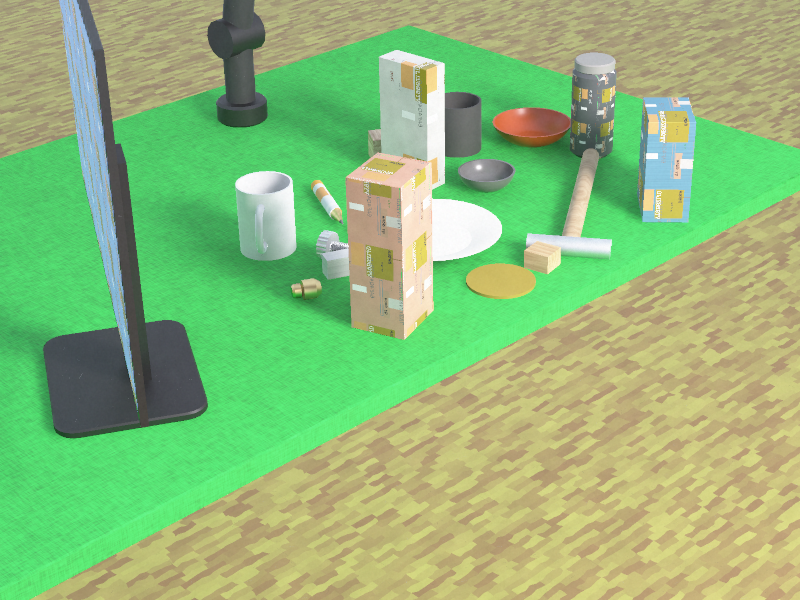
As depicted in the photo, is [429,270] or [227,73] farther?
[227,73]

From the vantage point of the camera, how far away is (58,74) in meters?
5.305

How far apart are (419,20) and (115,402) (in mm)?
4259

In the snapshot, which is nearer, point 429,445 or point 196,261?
point 196,261

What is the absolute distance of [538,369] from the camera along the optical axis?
137.60 inches

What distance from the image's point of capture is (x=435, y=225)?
2069 millimetres

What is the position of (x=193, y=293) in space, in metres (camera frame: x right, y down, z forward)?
(-0.264, -0.008, 1.919)

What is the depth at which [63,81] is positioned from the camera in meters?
5.242

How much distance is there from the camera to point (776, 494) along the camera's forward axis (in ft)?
10.010

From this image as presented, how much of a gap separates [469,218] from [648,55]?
11.351ft

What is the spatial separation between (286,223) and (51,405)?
447 mm

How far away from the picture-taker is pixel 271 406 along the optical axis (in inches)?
66.20

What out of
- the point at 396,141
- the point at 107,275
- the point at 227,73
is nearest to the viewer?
the point at 107,275

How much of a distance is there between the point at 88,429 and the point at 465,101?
3.031 feet

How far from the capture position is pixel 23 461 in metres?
1.597

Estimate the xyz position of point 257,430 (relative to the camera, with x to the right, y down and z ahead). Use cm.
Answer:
(-15.6, 14.3, 164.0)

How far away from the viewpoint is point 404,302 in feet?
5.844
